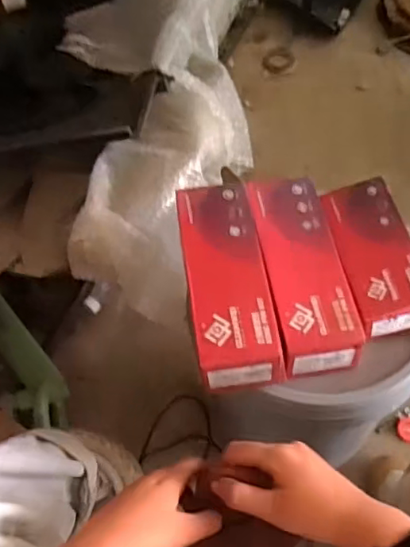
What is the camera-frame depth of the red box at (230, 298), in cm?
62.4
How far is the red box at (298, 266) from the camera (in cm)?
64.6
